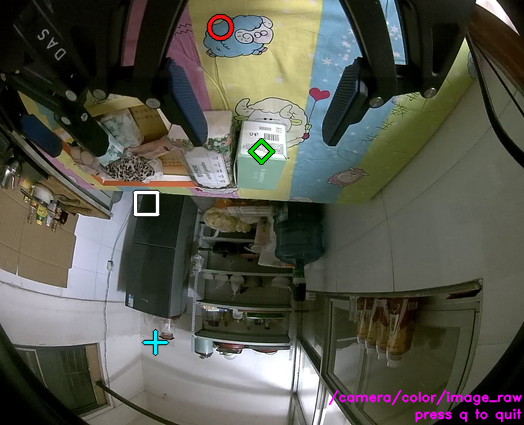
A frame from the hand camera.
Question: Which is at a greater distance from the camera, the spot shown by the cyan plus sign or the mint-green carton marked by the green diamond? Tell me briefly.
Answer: The spot shown by the cyan plus sign is further.

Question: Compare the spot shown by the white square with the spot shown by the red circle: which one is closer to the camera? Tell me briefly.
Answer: The spot shown by the red circle is the nearer one.

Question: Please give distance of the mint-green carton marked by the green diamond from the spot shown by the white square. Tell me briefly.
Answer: Straight line: 2.242 m.

